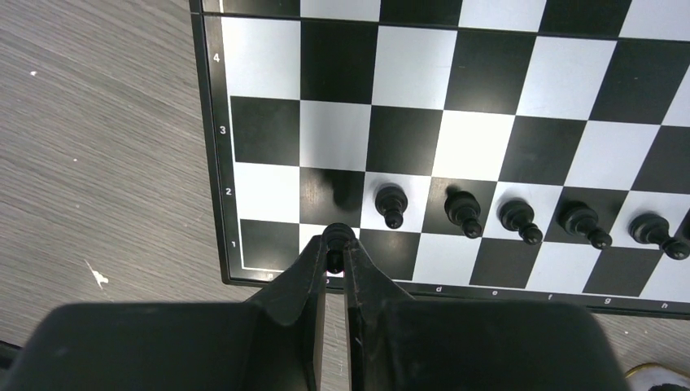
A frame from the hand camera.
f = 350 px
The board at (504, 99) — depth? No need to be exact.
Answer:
15 cm
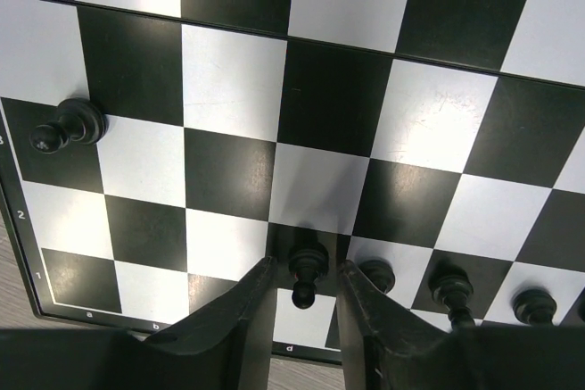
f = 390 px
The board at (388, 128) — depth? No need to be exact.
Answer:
12 cm
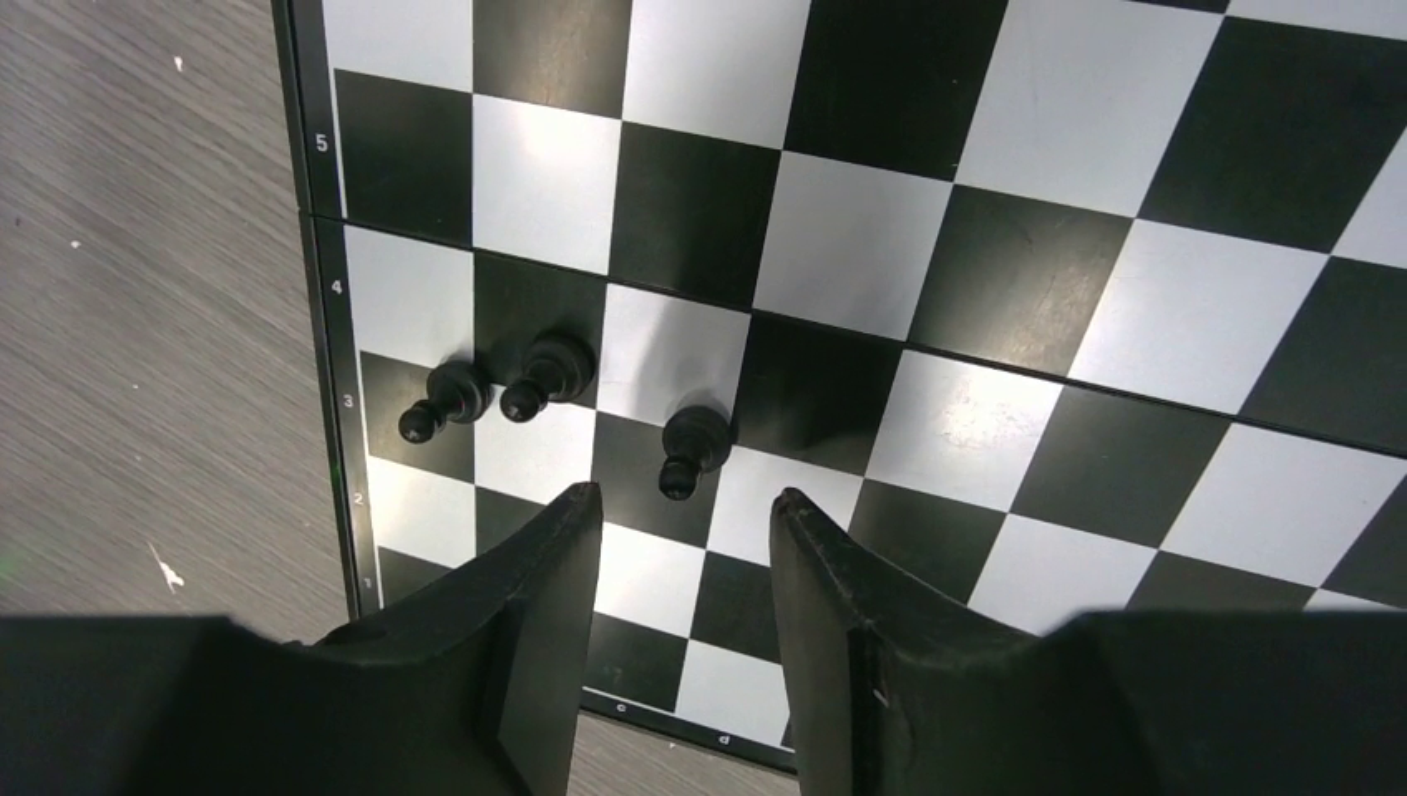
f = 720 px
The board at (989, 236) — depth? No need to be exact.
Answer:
13 cm
